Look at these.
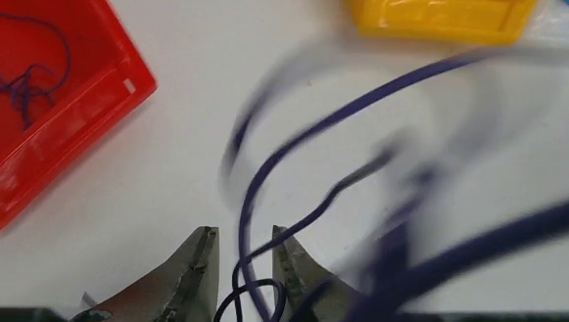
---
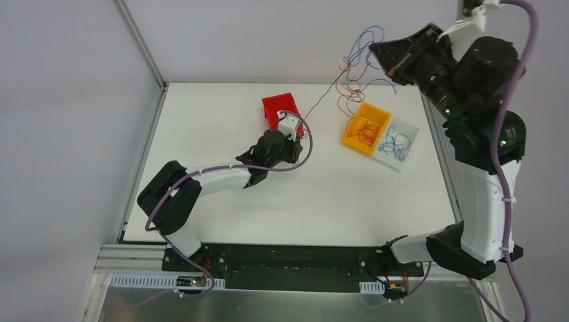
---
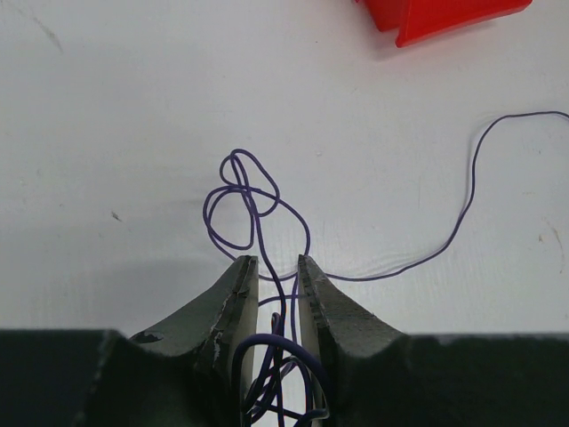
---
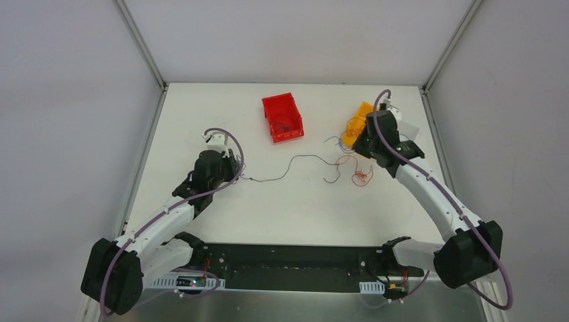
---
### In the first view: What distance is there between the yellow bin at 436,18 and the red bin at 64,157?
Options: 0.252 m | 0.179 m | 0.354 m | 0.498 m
0.252 m

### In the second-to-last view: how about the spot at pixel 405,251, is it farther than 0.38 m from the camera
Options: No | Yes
No

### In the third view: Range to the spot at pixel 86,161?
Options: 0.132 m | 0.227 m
0.227 m

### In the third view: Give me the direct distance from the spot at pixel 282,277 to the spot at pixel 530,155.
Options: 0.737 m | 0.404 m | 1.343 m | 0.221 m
0.221 m

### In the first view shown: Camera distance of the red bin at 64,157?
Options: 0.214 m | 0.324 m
0.214 m

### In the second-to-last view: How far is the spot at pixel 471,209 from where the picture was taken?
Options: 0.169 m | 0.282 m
0.282 m

